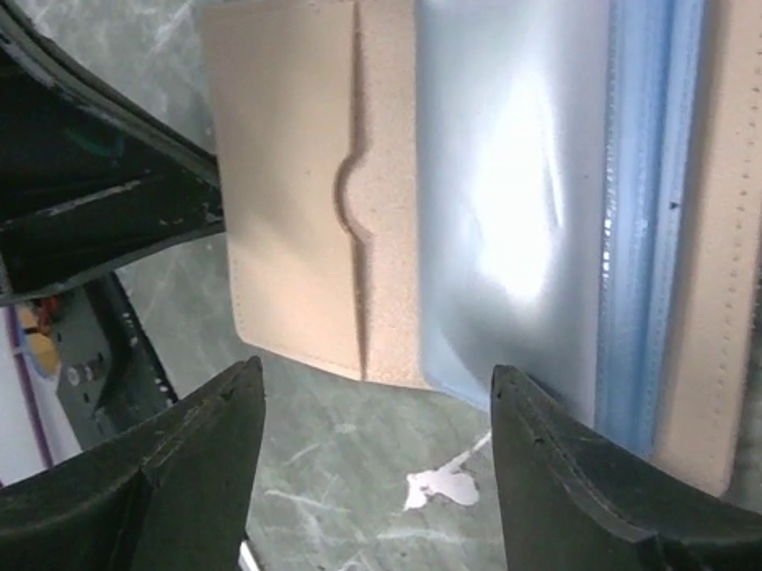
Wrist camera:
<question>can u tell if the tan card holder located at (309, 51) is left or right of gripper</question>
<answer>Left</answer>
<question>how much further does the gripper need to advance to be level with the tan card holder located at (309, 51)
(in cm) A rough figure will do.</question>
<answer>~9 cm</answer>
